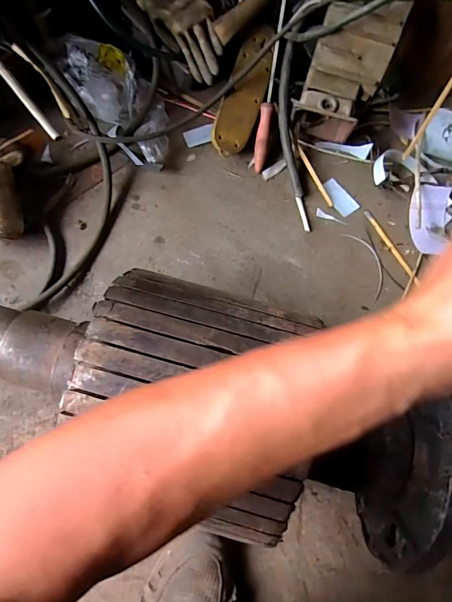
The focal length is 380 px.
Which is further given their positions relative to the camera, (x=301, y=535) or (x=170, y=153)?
(x=170, y=153)

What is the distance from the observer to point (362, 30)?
20.43 inches

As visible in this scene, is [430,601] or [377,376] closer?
[377,376]

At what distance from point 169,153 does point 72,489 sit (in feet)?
1.882

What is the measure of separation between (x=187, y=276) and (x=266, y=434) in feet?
1.388

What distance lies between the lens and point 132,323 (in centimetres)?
32.9

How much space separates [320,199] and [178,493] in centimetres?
55.4

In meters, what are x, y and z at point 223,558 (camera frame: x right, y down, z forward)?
(-0.004, 0.313, 0.458)

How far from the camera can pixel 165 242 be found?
23.62 inches

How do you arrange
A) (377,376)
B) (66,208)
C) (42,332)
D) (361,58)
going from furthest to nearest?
(66,208), (361,58), (42,332), (377,376)

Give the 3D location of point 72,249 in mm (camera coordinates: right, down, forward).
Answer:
(-239, -80, 589)

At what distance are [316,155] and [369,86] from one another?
130mm

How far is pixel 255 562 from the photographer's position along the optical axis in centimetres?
48.7

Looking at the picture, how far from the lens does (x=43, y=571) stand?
0.541ft

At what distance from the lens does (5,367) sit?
39.6 cm

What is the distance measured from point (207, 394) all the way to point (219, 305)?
18.3 cm

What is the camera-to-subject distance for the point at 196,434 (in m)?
0.175

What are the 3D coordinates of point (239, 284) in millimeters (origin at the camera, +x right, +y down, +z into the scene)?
(21, -25, 580)

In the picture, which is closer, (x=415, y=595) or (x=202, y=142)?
(x=415, y=595)

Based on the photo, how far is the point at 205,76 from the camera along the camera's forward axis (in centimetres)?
57.8

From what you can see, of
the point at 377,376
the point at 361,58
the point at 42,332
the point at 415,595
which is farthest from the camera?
the point at 361,58

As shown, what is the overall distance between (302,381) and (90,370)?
7.91 inches

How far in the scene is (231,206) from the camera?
2.019 ft
